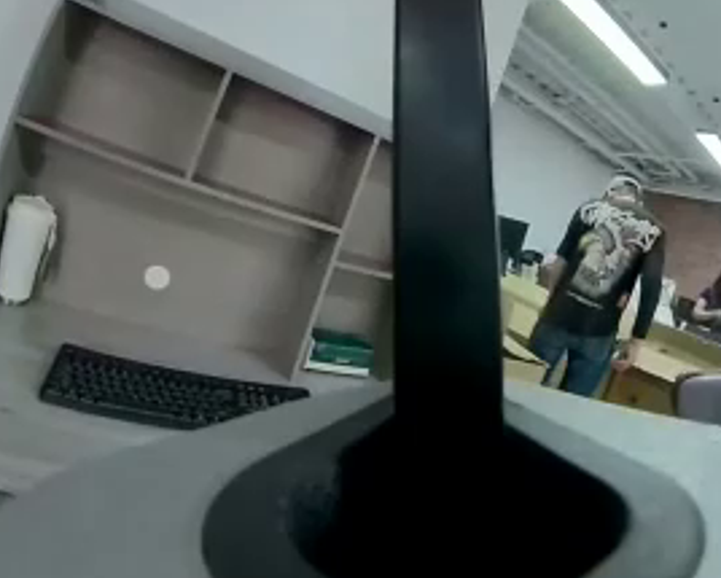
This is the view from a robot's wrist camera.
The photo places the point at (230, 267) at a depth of 88.8 cm.
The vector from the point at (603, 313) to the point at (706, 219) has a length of 411.6 cm.
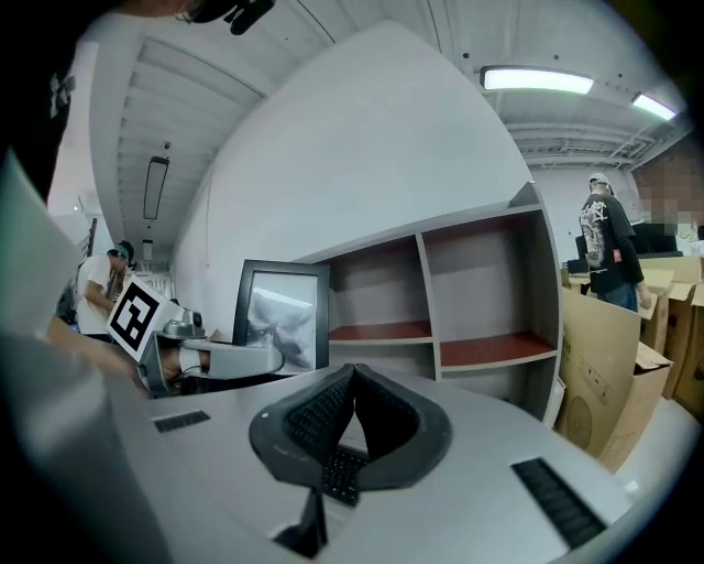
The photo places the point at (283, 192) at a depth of 66.9 cm.
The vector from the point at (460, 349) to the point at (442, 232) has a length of 27.0 cm.
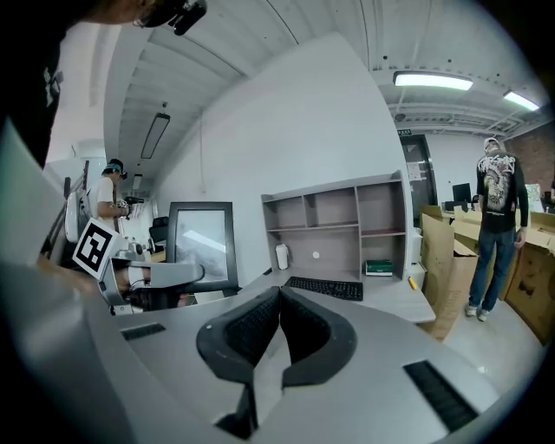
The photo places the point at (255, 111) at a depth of 102.4 cm.
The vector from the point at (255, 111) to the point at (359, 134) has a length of 96.1 cm.
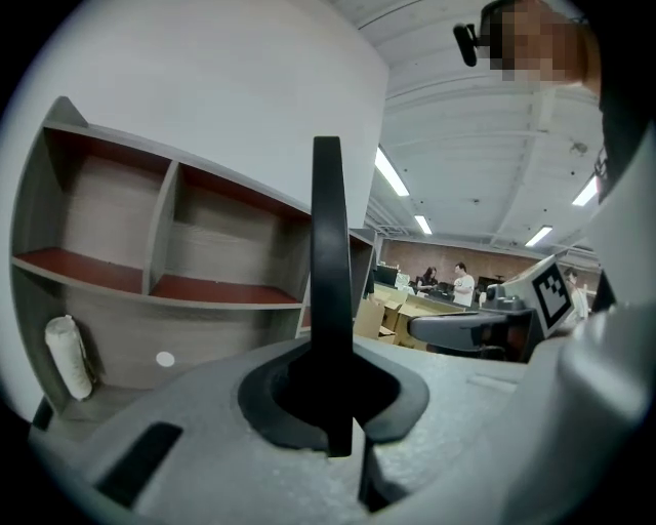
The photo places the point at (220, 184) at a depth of 23.6 cm.
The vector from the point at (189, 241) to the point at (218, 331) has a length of 24.1 cm.
